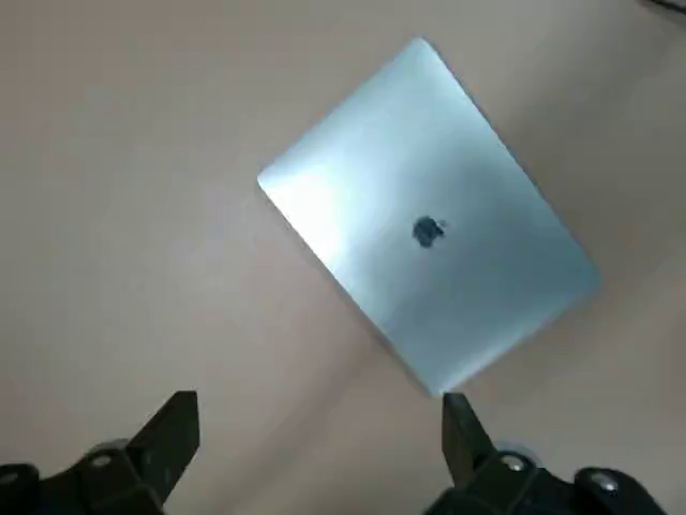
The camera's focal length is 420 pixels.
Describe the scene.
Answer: A closed silver laptop with a dark apple logo lies at an angle on a plain beige surface. Two black gripper fingers reach in from the bottom corners, and a bit of something dark shows at the top right corner.
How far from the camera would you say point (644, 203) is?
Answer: 40.7 cm
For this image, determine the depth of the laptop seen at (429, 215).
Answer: 42.2 cm
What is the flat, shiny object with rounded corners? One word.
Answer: Laptop
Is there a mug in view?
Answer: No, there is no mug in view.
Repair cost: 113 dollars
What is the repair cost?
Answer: The repair cost is 113 dollars.
